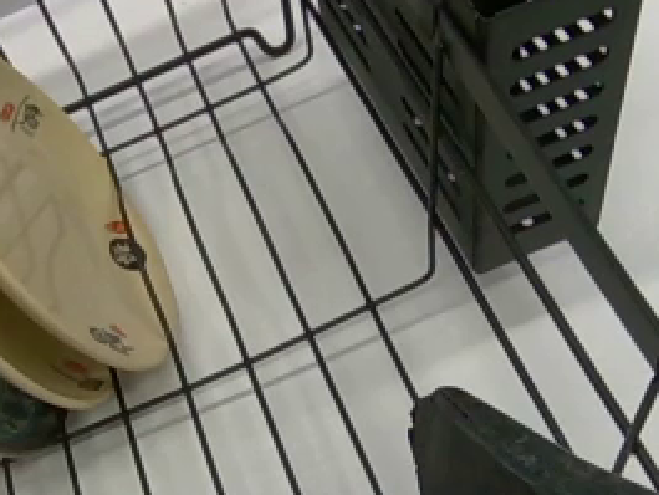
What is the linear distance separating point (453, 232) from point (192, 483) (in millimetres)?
137

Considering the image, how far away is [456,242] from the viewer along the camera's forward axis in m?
0.368

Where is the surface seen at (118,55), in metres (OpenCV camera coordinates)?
(-0.112, -0.101, 0.510)

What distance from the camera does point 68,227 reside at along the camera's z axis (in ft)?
1.327

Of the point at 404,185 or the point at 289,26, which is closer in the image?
the point at 404,185

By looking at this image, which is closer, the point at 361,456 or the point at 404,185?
the point at 361,456

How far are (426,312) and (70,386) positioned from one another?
145mm

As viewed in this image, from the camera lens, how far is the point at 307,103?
0.470m

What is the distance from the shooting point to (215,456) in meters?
0.377

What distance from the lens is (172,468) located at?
1.231ft

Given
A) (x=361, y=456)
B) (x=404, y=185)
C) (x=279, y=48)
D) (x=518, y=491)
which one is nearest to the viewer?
(x=518, y=491)

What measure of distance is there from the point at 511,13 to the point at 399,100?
11.6cm

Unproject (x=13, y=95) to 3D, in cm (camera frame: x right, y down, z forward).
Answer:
(-13.5, -6.5, 40.6)

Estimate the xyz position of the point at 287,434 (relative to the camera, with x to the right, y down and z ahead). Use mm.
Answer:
(-17, 73, 378)

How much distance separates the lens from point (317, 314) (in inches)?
15.95

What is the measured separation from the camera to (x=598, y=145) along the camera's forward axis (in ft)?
1.046

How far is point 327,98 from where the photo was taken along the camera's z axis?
469 mm

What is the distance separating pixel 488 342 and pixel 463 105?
0.124 metres

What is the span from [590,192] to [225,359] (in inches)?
6.12

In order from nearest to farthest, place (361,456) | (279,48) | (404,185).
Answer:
(361,456)
(404,185)
(279,48)

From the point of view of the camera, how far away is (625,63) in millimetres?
291
